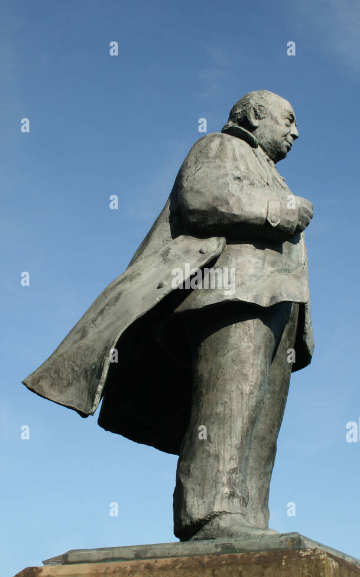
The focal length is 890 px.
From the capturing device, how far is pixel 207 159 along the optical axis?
5895mm

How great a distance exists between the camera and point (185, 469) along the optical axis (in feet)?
17.6

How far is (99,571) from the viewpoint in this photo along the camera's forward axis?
16.9ft

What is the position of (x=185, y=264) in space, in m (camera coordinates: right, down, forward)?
(0.03, -0.15, 5.58)

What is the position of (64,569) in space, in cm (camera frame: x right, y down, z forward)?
(-70, 170, 534)

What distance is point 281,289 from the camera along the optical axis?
5.60m

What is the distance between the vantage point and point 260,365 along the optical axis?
5.55 meters

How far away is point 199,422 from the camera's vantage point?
5424mm

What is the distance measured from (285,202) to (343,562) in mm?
2268

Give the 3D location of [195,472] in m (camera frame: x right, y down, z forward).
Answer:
(0.10, 1.10, 5.30)

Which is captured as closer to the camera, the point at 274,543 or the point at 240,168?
the point at 274,543

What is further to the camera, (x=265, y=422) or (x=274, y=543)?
(x=265, y=422)

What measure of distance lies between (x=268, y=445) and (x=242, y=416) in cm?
73

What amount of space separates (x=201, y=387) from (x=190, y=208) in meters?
1.15

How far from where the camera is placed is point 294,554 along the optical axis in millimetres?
4567

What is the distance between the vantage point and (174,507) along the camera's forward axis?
213 inches

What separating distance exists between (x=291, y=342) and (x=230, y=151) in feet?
4.52

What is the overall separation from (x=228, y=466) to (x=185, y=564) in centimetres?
66

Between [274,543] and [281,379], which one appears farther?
[281,379]

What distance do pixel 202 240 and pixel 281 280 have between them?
575 mm

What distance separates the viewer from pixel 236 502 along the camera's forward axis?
17.1 feet
